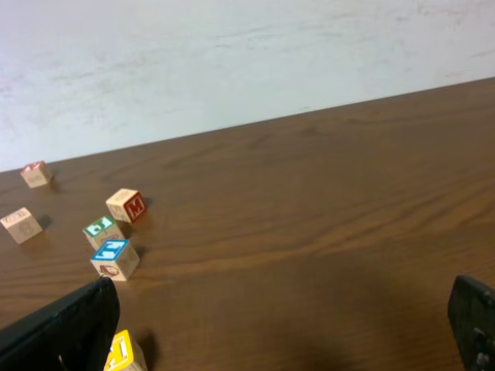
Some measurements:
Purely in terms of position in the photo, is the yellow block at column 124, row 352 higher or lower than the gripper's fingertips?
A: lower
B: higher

A

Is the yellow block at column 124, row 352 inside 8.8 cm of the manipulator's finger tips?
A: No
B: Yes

A

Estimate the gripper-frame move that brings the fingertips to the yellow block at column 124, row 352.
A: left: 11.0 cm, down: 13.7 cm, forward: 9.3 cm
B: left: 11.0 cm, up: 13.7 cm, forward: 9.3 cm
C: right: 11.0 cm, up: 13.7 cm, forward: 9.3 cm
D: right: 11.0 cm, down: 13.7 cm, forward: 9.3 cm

A

